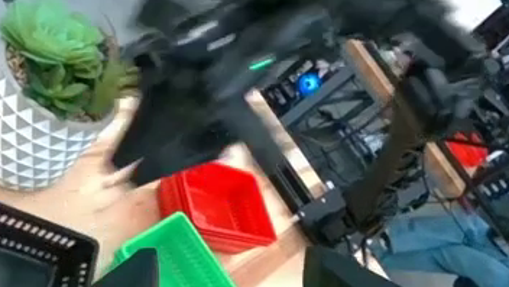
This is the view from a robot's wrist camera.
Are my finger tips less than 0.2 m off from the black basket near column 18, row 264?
no

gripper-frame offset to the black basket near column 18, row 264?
left by 0.175 m, down by 0.168 m, forward by 0.301 m

